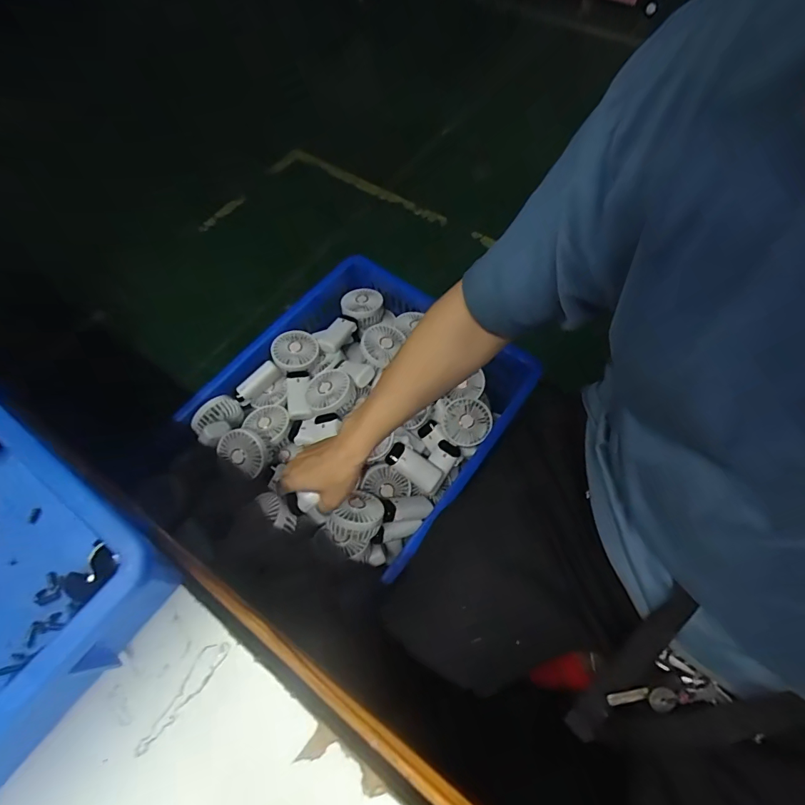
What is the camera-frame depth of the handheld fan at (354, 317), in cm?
92.8
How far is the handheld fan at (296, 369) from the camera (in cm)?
83.5
